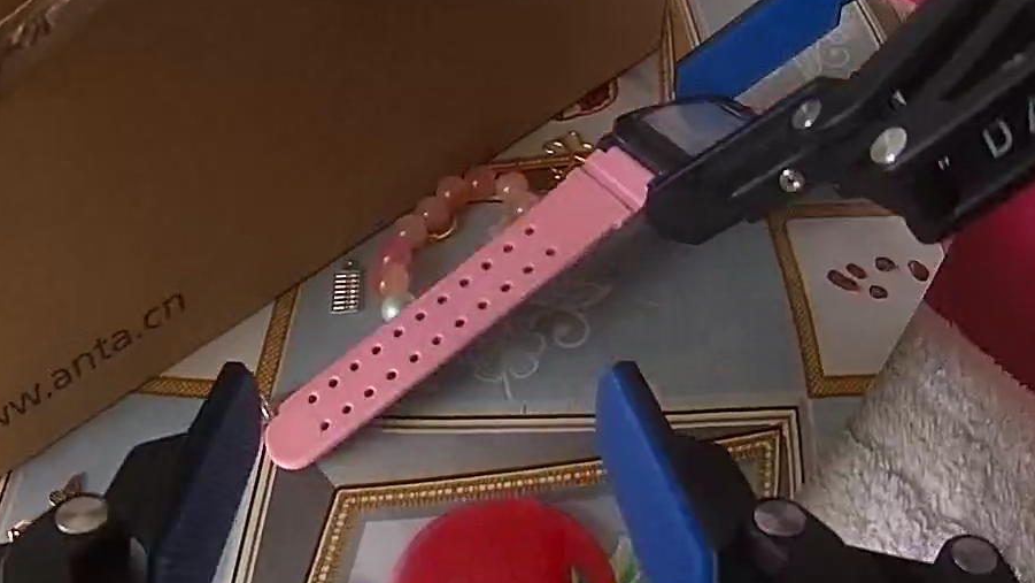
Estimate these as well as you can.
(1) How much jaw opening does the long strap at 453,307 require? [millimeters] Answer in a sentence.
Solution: To fit around the long strap at 453,307, the fingers should spread 17 mm.
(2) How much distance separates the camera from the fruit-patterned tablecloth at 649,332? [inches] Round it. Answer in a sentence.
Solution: The distance from the camera to the fruit-patterned tablecloth at 649,332 is 7 in.
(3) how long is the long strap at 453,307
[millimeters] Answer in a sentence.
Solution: At full length, the long strap at 453,307 measures close to 117 mm.
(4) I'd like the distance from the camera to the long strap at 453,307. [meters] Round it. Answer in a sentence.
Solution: The long strap at 453,307 lies at roughly 0.16 m from the camera.
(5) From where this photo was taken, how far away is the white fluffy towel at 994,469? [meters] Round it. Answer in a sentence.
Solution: Relative to the camera, the white fluffy towel at 994,469 sits at a depth of 0.13 m.
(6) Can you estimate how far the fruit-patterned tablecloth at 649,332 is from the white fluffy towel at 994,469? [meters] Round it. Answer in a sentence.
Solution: Taking depth into account, the white fluffy towel at 994,469 and the fruit-patterned tablecloth at 649,332 are 0.11 m apart.
